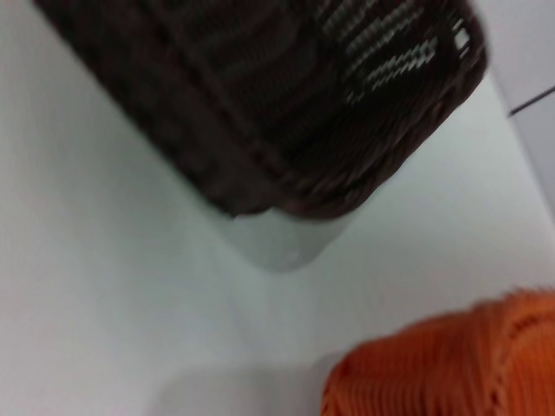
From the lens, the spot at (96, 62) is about 0.26 m away.
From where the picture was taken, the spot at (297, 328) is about 0.32 m away.
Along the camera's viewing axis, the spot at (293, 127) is 0.33 m out.
